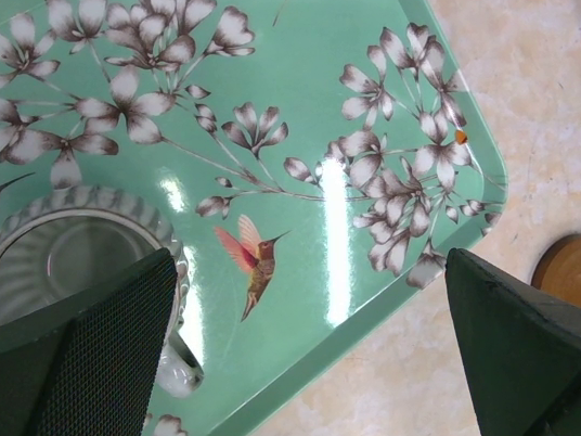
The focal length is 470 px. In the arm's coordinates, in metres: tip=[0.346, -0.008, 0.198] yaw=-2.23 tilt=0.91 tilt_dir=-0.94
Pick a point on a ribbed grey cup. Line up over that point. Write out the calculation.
Ribbed grey cup: pixel (60, 255)
Going straight down, the gripper lands at: (221, 227)
Error right in the picture ≈ -0.096 m
Error up in the picture ≈ -0.015 m
Picture right, in the arm's axes = (cos(yaw), sin(yaw)) = (cos(-2.23), sin(-2.23)) = (-0.612, -0.790)
Picture up, in the arm's axes = (-sin(yaw), cos(yaw)) = (0.790, -0.612)
Move = error right × picture right + error up × picture up = -0.096 × (-0.612, -0.790) + (-0.015) × (0.790, -0.612) = (0.047, 0.085) m
Target = tip + move = (0.346, -0.008) + (0.047, 0.085) = (0.393, 0.077) m
Length of the move = √(0.047² + 0.085²) = 0.097 m
Lined up to begin with (within 0.02 m)? 0.097 ≥ 0.02, so no
